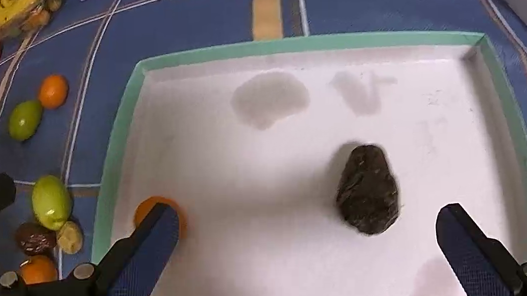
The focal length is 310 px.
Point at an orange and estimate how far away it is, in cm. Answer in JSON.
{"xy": [52, 94], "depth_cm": 24.6}
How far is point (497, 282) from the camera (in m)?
0.06
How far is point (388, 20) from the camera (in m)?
0.26
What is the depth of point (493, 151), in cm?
19.3
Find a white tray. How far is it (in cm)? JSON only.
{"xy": [272, 294], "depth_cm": 16.7}
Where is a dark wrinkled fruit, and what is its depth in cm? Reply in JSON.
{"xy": [366, 199], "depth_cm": 15.9}
